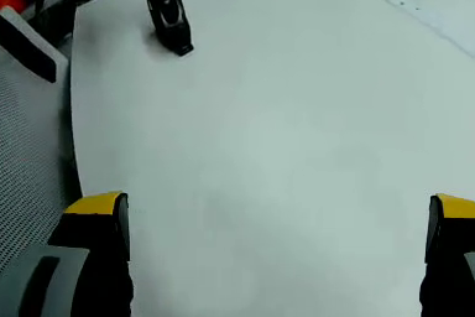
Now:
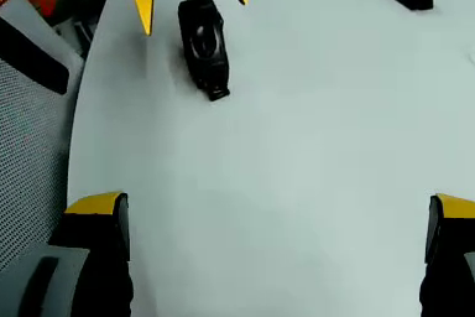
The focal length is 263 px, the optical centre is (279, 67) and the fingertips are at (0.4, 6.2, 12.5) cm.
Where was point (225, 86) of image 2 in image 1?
[189, 42]
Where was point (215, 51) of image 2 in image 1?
[179, 18]
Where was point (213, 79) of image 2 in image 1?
[180, 41]
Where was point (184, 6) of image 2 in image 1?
out of view
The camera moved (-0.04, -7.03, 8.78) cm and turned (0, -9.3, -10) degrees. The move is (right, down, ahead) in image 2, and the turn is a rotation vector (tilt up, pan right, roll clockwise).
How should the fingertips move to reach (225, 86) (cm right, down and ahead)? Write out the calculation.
Same point in image 1: (189, 42)
Lens distortion: small
Without the rotation = (189, 42) rotated by (0, 9.3, 10) degrees = (240, 32)
Shift in y = 32 - 86 = -54 px
Pixels from centre = 32 - 67 = -35 px
Depth = (focal length * move down - pixels from centre * move ahead) / shift = (263 * (-7.03) - (-35) * 8.78) / (-54) = (-1848.89 - (-307.3)) / (-54) = -1541.59 / (-54) = 28.5 cm
Right of the camera ~ -6.0 cm
Down from the camera ~ 2.1 cm
From the fingertips = (right, down, depth) - fingertips = (-6.0, 2.1, 28.5) - (0.4, 6.2, 12.5) = (-6.4, -4.1, 16.0) cm
Is that point where the fingertips would close? no
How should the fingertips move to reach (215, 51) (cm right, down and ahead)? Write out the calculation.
Same point in image 1: (179, 18)
Lens distortion: too large to triangulate
Depth ~ 27.6 cm
Right of the camera ~ -6.9 cm
Down from the camera ~ -1.7 cm
From the fingertips = (right, down, depth) - fingertips = (-6.9, -1.7, 27.6) - (0.4, 6.2, 12.5) = (-7.3, -7.9, 15.1) cm
Is that point where the fingertips would close? no
